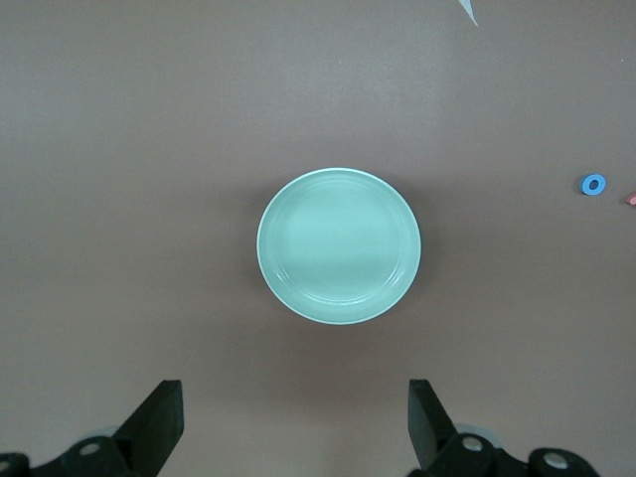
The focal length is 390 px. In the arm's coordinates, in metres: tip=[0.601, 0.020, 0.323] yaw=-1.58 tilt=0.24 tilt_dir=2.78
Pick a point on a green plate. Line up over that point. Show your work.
Green plate: at (339, 245)
Where the gripper would land: (334, 211)
Offset right in the image ≈ 0.005 m
Offset up in the image ≈ -0.044 m
Image right, in the arm's axes = (cos(yaw), sin(yaw)) = (cos(-1.58), sin(-1.58)) = (-0.009, -1.000)
Image up, in the arm's axes = (-sin(yaw), cos(yaw)) = (1.000, -0.009)
Move = offset right × image right + offset up × image up = 0.005 × (-0.009, -1.000) + (-0.044) × (1.000, -0.009) = (-0.044, -0.005) m
Goal = tip + move = (0.601, 0.020) + (-0.044, -0.005) = (0.557, 0.015) m
Length of the move = √((-0.044)² + (-0.005)²) = 0.044 m
Lined up to begin with (within 0.02 m)? 0.044 ≥ 0.02, so no
